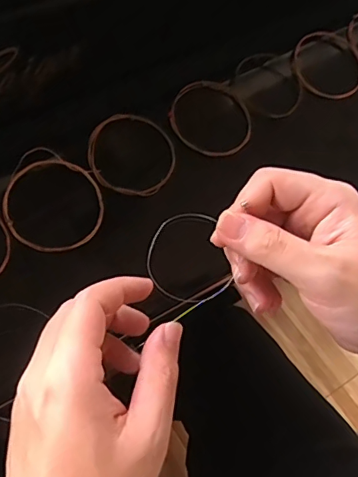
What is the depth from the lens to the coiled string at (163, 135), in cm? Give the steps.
Edges: (87, 155), (175, 155)
True size across the line of sight: about 7.3 cm
Size in the image = 175 - 87 = 88 px
Focal length: about 480 px
Distance from the camera = focal length * true size / size in the image = 480 * 7.3 / 88 = 39.8 cm
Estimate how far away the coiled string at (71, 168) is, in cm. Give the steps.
Edges: (1, 207), (104, 207)
True size across the line of sight: about 8.0 cm
Size in the image = 104 - 1 = 103 px
Distance from the camera = focal length * true size / size in the image = 480 * 8.0 / 103 = 37.3 cm
